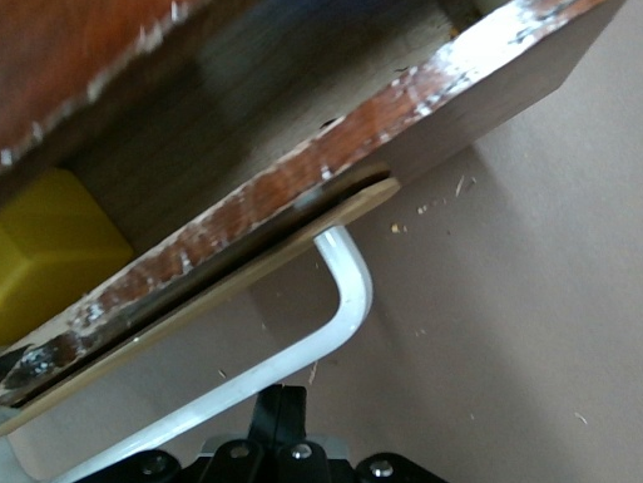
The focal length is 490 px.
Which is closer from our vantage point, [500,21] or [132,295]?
[500,21]

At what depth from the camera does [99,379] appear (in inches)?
13.84

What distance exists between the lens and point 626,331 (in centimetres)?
25.5

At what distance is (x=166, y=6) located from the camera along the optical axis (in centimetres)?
8.9

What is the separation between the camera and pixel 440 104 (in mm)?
105

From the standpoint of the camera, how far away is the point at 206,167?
10.81 inches

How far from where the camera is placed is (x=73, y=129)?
3.97 inches

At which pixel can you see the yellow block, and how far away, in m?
[13, 270], 0.184 m

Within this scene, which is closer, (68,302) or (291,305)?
(68,302)

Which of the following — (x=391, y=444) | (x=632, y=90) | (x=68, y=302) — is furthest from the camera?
(x=391, y=444)

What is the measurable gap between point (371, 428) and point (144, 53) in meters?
0.260

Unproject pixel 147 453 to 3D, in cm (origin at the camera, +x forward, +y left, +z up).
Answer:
(11.3, 4.1, -4.9)

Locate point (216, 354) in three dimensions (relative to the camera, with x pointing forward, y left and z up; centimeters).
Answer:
(32.4, 7.0, -7.5)

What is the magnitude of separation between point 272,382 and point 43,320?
134mm

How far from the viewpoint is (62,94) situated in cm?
9.7

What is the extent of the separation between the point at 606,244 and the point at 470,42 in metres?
0.198

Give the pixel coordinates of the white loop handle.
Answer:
(345, 289)

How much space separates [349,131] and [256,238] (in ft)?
0.122

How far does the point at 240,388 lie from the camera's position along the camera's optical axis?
14.8cm
